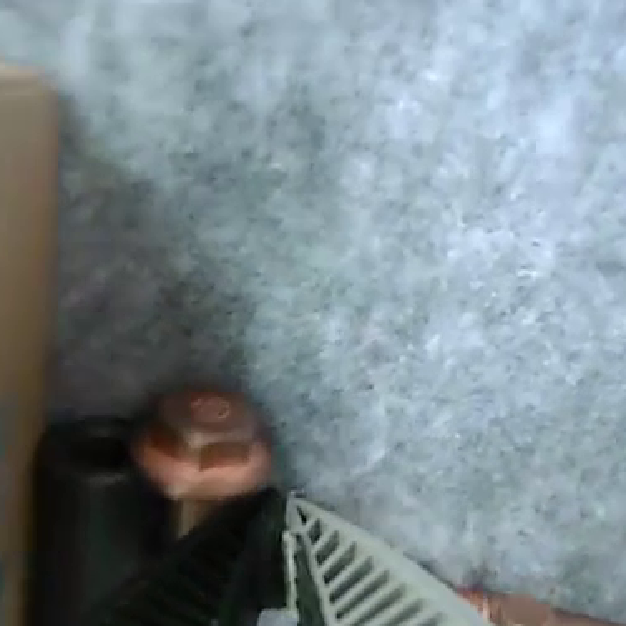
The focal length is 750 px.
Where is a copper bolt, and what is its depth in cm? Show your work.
Location: (203, 449)
Endpoints: (148, 477), (259, 423)
Span in pixels = √((259 - 148)² + (477 - 423)²) = 123 px
Actual span ≈ 1.7 cm
Distance = focal length · actual span / span in pixels = 750 · 1.7 / 123 = 10.4 cm
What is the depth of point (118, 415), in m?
0.12
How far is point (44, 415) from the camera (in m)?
0.11
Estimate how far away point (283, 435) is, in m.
0.12
